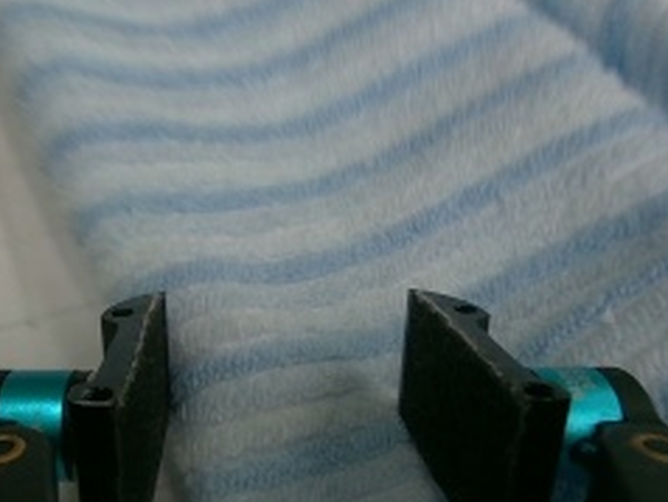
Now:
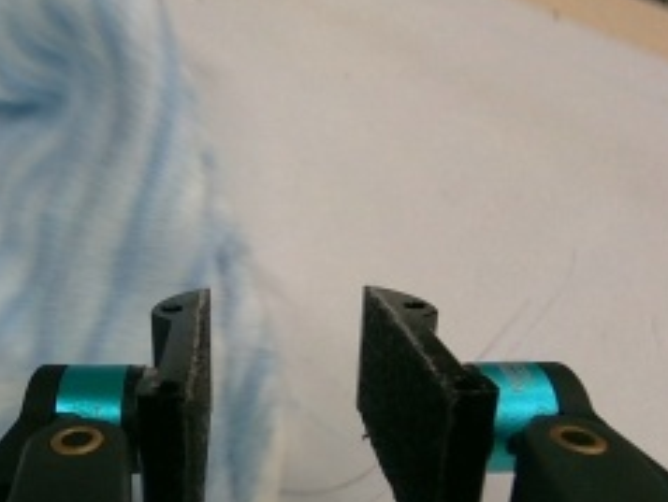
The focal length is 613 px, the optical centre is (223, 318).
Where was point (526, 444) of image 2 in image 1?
on the gripper
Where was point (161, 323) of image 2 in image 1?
on the gripper
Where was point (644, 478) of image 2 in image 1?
on the gripper
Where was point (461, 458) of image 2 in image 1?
on the gripper
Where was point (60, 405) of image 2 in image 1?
on the gripper
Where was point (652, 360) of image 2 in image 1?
out of view
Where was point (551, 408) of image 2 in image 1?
on the gripper
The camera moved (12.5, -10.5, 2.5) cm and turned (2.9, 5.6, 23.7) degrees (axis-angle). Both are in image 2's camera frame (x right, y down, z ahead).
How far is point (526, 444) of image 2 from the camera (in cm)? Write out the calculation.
Match in image 1: it moves with the camera, so can't triangulate
Estimated depth ≈ 6.8 cm
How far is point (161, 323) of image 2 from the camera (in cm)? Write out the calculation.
Match in image 1: it moves with the camera, so can't triangulate
Estimated depth ≈ 9.5 cm
